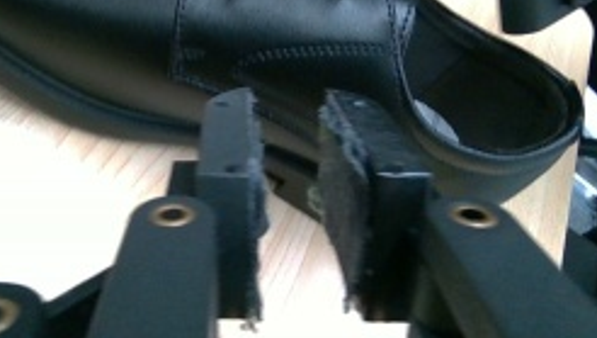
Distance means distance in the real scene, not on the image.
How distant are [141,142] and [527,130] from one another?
0.15 meters

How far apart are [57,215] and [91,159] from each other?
0.03 meters

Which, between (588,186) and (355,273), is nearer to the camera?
(355,273)

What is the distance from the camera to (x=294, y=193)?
234 mm

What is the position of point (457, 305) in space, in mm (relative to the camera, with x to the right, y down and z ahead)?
(19, 16, 68)

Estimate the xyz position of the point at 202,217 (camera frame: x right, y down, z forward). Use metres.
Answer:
(-0.013, 0.007, 0.072)

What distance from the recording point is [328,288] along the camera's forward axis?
238 millimetres

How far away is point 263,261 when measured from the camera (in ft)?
0.74

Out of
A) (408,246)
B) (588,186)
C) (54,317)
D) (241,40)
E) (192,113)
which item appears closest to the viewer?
(54,317)

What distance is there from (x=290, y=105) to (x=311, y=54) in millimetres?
21

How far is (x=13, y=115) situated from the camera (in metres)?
0.19

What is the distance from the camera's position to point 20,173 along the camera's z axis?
0.612 feet

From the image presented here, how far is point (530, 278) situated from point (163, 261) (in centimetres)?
4.3

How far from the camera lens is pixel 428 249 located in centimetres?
7.8

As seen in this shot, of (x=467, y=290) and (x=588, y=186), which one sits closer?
(x=467, y=290)

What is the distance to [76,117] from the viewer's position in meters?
0.21

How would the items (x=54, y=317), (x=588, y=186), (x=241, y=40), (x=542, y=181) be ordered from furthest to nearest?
1. (x=588, y=186)
2. (x=542, y=181)
3. (x=241, y=40)
4. (x=54, y=317)

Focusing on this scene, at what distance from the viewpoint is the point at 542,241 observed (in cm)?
32.3

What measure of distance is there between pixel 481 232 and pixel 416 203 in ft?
0.04

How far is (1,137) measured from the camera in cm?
18.8

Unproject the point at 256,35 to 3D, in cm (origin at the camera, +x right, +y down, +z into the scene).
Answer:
(-1.4, -4.4, 16.8)

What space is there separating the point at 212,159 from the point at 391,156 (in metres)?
0.03
